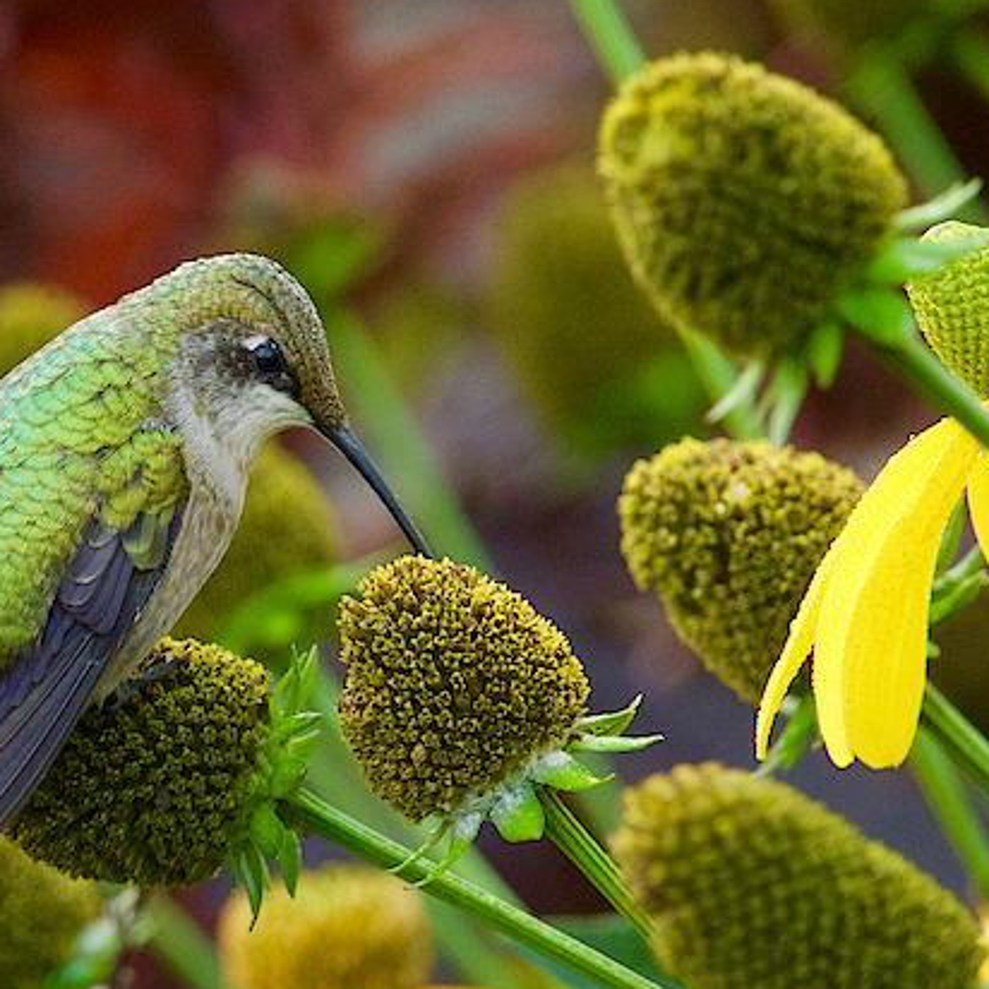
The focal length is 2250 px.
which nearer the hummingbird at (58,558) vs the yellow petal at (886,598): yellow petal
